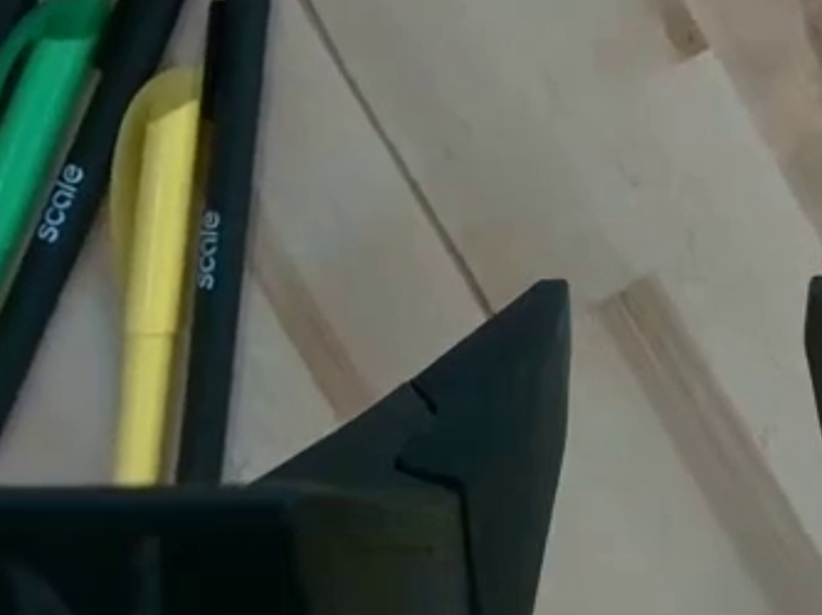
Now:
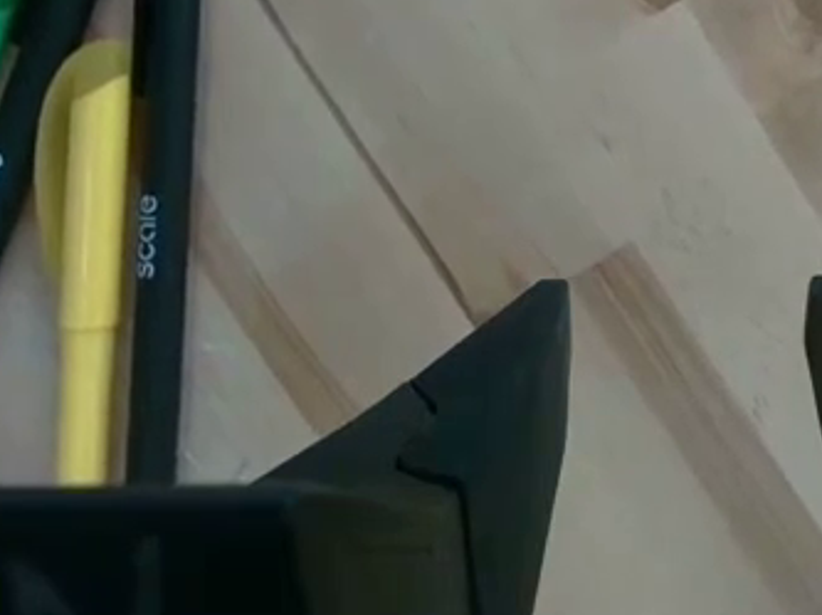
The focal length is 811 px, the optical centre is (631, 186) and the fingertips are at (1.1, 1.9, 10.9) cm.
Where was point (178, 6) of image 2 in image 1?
[247, 38]
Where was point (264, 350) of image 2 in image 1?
[306, 356]
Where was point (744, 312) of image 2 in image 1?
[755, 343]
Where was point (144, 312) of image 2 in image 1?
[201, 320]
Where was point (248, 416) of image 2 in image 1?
[288, 418]
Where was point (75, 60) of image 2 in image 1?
[152, 85]
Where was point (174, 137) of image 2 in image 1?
[237, 158]
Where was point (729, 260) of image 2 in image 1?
[743, 293]
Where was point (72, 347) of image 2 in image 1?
[134, 350]
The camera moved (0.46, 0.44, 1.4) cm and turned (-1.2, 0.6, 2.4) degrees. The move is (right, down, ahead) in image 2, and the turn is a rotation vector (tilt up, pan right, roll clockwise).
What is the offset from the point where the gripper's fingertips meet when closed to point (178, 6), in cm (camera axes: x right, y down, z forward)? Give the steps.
Same point in image 1: (247, 38)
Lens distortion: small
Corrected for the turn = (247, 38) rotated by (1.2, -0.6, -2.4) degrees = (229, 36)
Shift in x = 229 - 178 = 51 px
Pixels from centre = 229 - 631 = -402 px
Depth = (focal length * move right - pixels from centre * move ahead) / shift = (811 * 0.46 - (-402) * 1.4) / 51 = (373.06 - (-562.8)) / 51 = 935.86 / 51 = 18.4 cm
Right of the camera = (x - centre x) * depth / focal length = (178 - 631) * 18.4 / 811 = -10.3 cm
Down from the camera = (y - centre y) * depth / focal length = (6 - 186) * 18.4 / 811 = -4.1 cm
Offset = (right, down, depth) - fingertips = (-10.3, -4.1, 18.4) - (1.1, 1.9, 10.9) = (-11.4, -6.0, 7.5) cm
Between the fingers? no
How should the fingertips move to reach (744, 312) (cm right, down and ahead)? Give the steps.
Same point in image 1: (755, 343)
Lens distortion: small
Corrected for the turn = (755, 343) rotated by (1.2, -0.6, -2.4) degrees = (752, 320)
Shift in x = 752 - 744 = 8 px, too small to triangulate
Estimated depth ≈ 20.6 cm
Right of the camera = (x - centre x) * depth / focal length = (744 - 631) * 20.6 / 811 = 2.9 cm
Down from the camera = (y - centre y) * depth / focal length = (312 - 186) * 20.6 / 811 = 3.2 cm
Offset = (right, down, depth) - fingertips = (2.9, 3.2, 20.6) - (1.1, 1.9, 10.9) = (1.8, 1.3, 9.7) cm
Between the fingers? no
